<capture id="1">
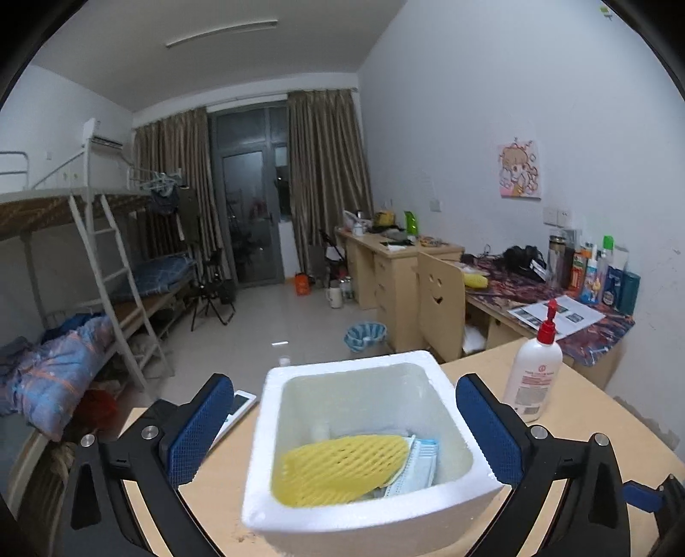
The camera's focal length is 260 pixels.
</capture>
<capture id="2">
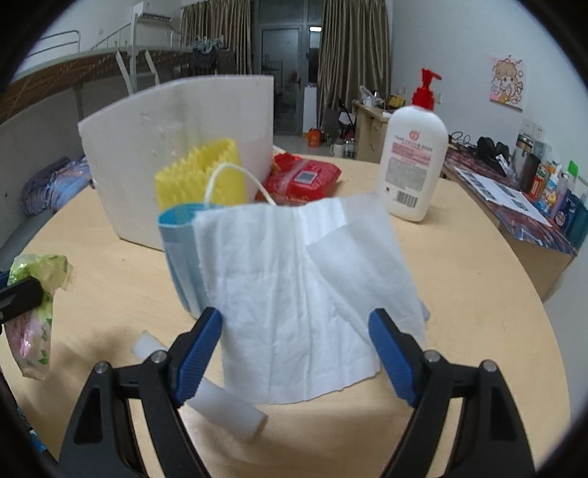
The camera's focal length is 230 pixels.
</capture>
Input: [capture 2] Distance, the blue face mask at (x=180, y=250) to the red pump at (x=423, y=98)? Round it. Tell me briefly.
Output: ~0.3 m
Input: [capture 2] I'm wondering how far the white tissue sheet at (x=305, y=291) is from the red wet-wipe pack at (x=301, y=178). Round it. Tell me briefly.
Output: Around 0.2 m, point to point.
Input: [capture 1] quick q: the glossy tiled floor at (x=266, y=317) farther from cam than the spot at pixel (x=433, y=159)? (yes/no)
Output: Yes
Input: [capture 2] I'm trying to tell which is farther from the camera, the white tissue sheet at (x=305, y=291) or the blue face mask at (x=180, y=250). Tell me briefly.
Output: That's the white tissue sheet.
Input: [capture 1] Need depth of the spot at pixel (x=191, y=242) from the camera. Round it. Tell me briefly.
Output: Roughly 2.8 m.
